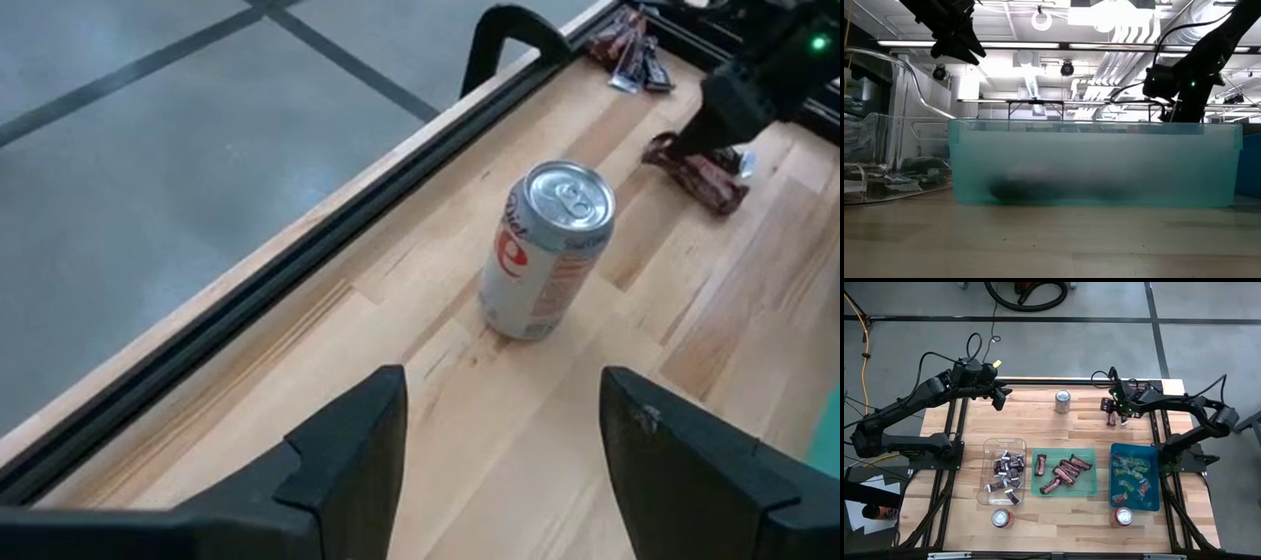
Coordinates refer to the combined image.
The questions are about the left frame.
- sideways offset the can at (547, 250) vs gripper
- 41 mm right
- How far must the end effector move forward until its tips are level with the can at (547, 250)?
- 229 mm
